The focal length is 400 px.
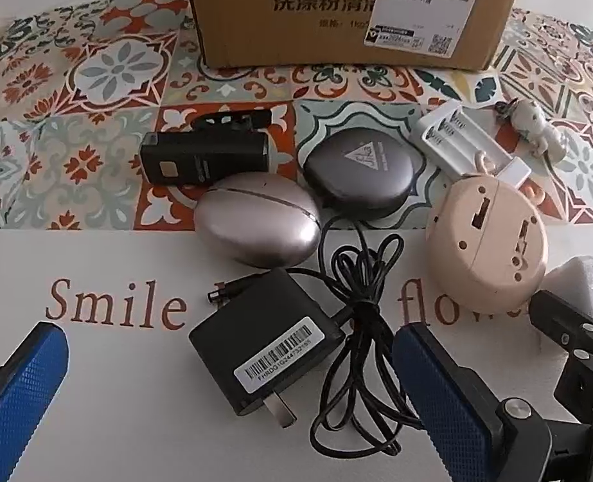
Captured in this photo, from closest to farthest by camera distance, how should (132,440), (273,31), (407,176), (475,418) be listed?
(475,418)
(132,440)
(407,176)
(273,31)

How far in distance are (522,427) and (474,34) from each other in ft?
0.927

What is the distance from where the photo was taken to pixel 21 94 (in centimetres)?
26.4

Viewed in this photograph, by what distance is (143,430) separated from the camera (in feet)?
0.532

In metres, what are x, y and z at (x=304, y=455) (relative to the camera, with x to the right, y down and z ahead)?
(0.007, 0.098, 0.163)

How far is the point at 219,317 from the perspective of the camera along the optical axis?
164mm

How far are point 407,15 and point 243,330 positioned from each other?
23.4cm

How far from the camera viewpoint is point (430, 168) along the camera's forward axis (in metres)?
0.240

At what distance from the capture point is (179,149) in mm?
203

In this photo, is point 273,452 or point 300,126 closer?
point 273,452

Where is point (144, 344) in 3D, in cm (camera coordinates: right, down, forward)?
(-7.4, 5.3, 18.2)

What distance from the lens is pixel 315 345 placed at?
15.4cm

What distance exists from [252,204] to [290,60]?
14.5cm

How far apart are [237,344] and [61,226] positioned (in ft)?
0.454

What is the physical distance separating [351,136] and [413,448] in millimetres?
165

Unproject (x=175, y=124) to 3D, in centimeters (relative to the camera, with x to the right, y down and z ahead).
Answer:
(-8.1, -7.8, 24.9)

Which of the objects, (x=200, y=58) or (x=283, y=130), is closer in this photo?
(x=283, y=130)

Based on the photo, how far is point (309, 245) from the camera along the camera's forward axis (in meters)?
0.189

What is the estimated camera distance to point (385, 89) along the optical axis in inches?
10.78

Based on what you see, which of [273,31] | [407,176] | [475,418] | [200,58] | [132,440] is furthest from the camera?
[200,58]

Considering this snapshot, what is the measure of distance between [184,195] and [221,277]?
0.187 feet

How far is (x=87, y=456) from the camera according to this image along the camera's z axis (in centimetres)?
15.3

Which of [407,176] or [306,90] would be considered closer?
[407,176]
